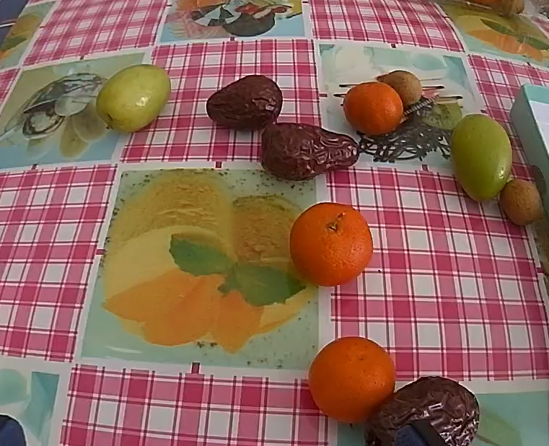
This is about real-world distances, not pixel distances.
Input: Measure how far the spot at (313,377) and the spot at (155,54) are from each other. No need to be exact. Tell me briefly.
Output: roughly 10 in
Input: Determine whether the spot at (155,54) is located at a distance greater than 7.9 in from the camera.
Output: yes
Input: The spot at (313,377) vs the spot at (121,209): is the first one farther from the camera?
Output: no
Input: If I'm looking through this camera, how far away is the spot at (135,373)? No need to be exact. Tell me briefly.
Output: Estimated at 7 in.
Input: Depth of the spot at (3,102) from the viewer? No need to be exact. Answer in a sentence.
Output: The camera is 12 in from the spot at (3,102).
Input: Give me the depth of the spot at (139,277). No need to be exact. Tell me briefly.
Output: 8 in or so.
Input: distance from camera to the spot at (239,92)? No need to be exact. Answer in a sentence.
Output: It's roughly 10 in from the lens.
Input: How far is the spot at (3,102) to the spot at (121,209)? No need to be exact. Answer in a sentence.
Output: It's about 7 in.
